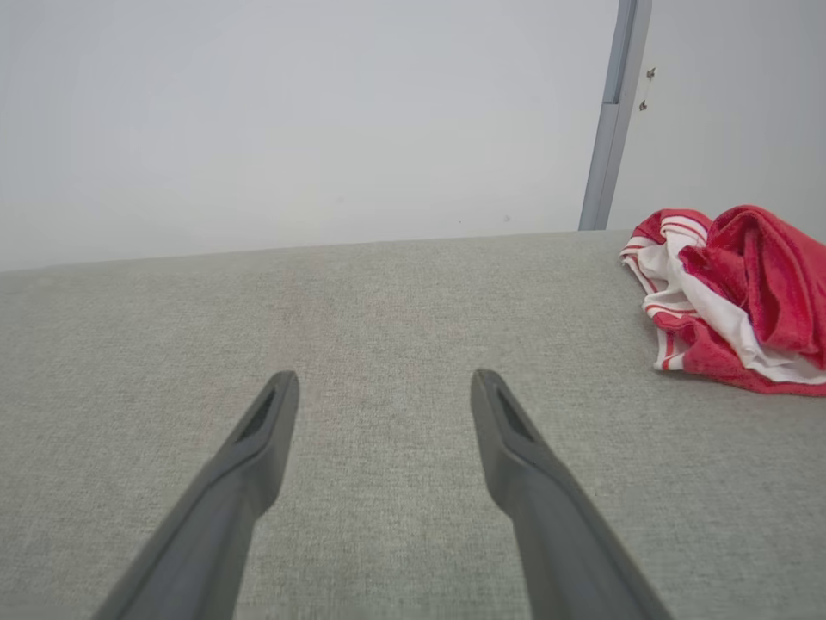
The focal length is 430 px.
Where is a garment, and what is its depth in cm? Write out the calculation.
Position in the image: (772, 302)
Edge pixels: (768, 393), (779, 219)
Span in pixels = √((779 - 768)² + (393 - 219)²) = 174 px
Physical span ≈ 9.5 cm
Distance from the camera = focal length × physical span / span in pixels = 430 × 9.5 / 174 = 23.5 cm
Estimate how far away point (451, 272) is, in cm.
35.2
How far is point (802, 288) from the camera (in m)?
0.210
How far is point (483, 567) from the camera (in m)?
0.165
